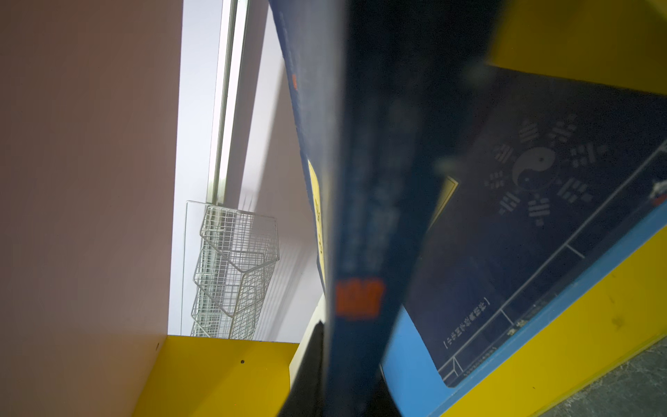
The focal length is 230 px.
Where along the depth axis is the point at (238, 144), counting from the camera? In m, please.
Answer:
0.409 m
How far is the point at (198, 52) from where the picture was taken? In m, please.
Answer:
0.328 m
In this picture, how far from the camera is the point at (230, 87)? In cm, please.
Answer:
34.2 cm
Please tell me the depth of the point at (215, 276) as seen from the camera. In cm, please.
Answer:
53.6 cm
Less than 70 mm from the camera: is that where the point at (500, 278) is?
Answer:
no
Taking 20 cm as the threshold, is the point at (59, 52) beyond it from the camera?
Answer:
no
